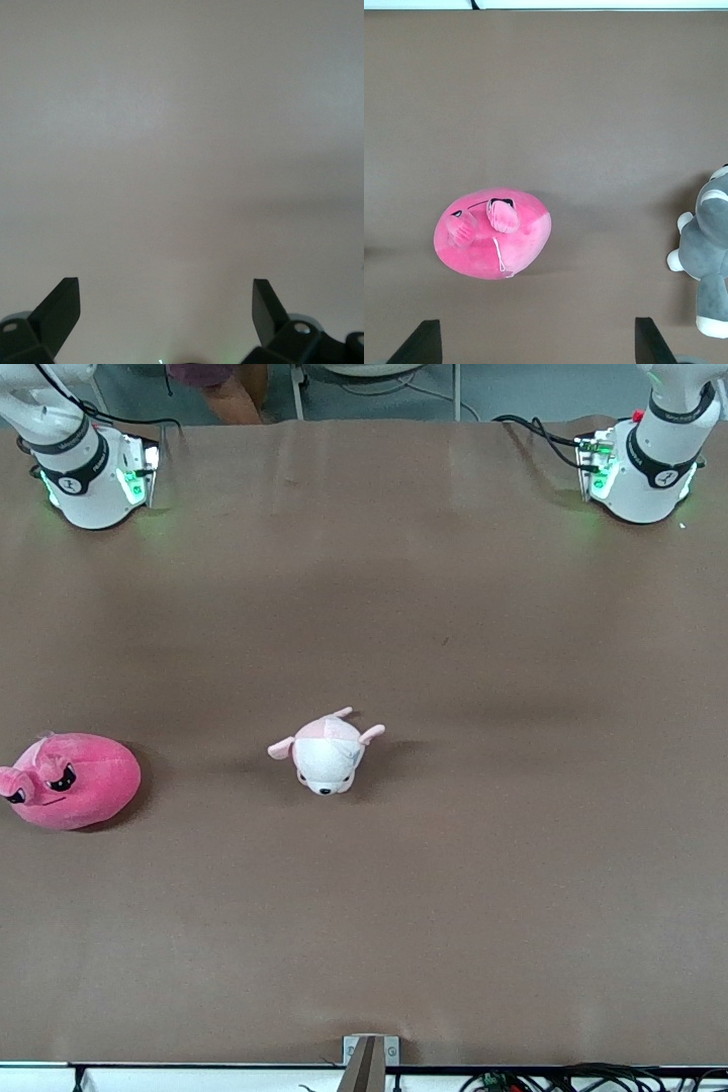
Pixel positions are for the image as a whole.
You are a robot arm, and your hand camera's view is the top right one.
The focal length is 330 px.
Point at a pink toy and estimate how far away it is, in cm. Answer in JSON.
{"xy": [493, 232], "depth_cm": 46.0}
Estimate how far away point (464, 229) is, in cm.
43.3
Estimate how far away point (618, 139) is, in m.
0.612
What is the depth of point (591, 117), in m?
0.611
